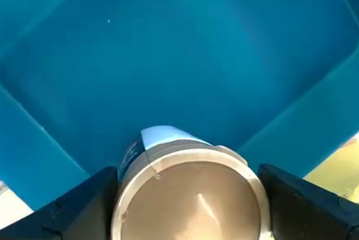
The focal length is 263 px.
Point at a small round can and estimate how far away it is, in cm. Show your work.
Location: (189, 213)
Endpoints: (115, 203), (267, 203)
Apparent size = 267 - 115 = 152 px
Actual size ≈ 5.2 cm
Depth = focal length * actual size / apparent size = 263 * 5.2 / 152 = 9.0 cm
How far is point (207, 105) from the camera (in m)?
0.196
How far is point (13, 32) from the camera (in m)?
0.168
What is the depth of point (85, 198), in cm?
7.6
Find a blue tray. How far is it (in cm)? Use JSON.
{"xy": [178, 72], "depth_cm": 19.0}
